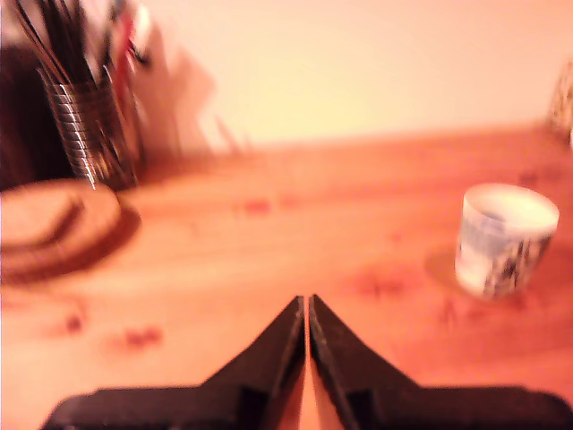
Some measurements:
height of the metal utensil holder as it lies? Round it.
roughly 7 in

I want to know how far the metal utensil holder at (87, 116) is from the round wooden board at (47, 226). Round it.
roughly 6 in

